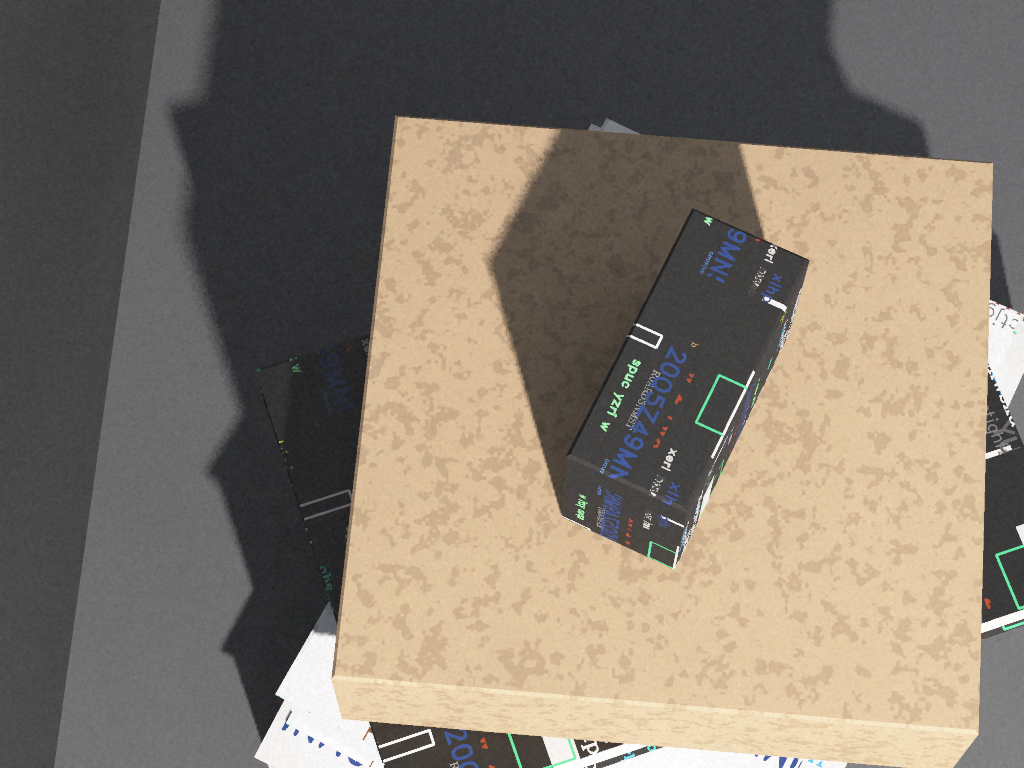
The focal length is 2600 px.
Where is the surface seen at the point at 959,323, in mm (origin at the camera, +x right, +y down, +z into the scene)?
(109, -15, 633)

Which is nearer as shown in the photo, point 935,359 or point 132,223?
point 935,359

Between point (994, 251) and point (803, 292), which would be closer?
point (803, 292)

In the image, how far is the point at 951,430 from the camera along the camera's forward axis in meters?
0.623

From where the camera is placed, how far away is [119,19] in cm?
74.5

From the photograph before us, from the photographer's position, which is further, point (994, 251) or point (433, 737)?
point (994, 251)

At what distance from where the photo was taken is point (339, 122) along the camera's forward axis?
797 millimetres

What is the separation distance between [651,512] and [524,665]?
5.2cm

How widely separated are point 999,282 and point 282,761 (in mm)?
259

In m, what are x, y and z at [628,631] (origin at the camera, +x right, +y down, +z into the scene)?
(0.027, 0.058, 0.606)

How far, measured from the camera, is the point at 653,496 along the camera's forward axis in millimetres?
570

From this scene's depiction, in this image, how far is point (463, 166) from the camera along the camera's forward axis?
64.7 cm

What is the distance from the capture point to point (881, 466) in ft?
2.035

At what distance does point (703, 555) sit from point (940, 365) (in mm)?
75

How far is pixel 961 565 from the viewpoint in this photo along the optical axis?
612 millimetres

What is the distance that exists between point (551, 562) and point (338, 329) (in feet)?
0.598

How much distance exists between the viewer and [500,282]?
0.637 m
